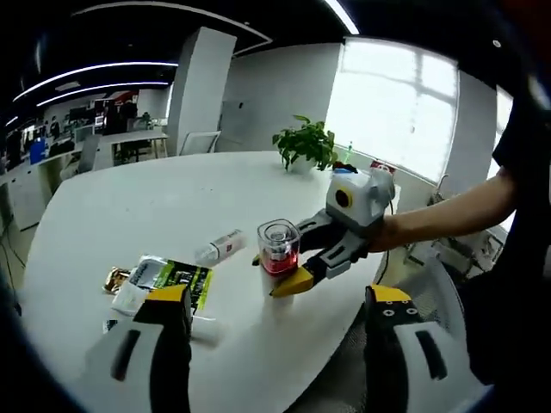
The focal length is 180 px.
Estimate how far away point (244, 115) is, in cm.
318.9
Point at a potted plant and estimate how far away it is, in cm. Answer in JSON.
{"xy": [305, 142], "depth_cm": 93.5}
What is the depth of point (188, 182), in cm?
66.6
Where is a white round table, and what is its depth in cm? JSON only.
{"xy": [155, 198], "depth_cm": 50.8}
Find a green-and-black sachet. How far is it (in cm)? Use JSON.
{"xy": [173, 280], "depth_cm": 26.6}
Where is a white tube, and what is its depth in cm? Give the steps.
Pixel: (219, 249)
Edge pixels: (215, 240), (226, 258)
Size in pixels = √((226 - 215)² + (258 - 240)²) = 21 px
Real size ≈ 4.3 cm
Distance = focal length · real size / size in pixels = 180 · 4.3 / 21 = 36.9 cm
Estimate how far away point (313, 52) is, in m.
2.09
